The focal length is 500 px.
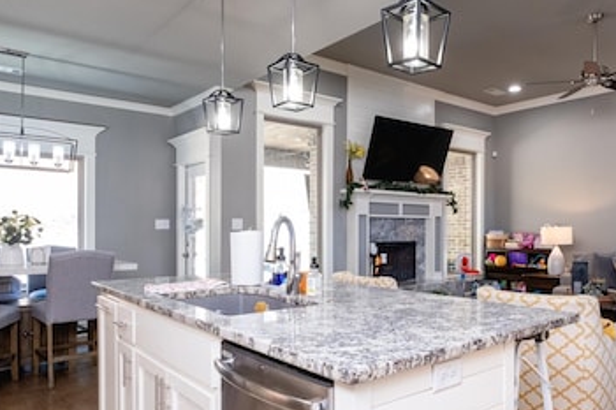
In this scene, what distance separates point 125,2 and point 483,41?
3307 millimetres

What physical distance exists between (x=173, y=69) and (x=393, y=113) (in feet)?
9.55

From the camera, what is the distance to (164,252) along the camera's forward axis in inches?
243

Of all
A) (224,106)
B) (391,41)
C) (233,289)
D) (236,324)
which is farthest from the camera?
(224,106)

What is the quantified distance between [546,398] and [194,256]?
441 cm

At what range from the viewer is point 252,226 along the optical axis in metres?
5.23

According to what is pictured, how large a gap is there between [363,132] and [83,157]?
3123 millimetres

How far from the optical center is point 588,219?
639 cm

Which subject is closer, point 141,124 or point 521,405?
point 521,405

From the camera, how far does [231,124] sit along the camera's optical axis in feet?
10.2

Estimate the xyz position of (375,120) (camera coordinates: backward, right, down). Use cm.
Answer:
(-617, 86, -103)

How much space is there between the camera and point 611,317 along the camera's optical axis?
4198 millimetres

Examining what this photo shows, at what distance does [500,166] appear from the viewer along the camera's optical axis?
7.64 m

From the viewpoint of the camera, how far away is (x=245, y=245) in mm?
2572

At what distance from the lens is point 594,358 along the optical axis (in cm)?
253

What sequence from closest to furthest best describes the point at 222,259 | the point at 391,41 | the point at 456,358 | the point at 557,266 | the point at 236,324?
the point at 456,358 < the point at 236,324 < the point at 391,41 < the point at 222,259 < the point at 557,266

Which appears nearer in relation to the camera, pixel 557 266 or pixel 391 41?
pixel 391 41

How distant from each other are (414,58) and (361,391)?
3.76ft

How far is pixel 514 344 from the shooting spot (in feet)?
4.82

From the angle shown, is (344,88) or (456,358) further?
(344,88)

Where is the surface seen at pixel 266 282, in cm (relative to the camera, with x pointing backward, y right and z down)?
(-258, -19, 40)

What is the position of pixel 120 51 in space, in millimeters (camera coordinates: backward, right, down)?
(-4438, -1490, -1238)

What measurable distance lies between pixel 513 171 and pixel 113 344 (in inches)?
254
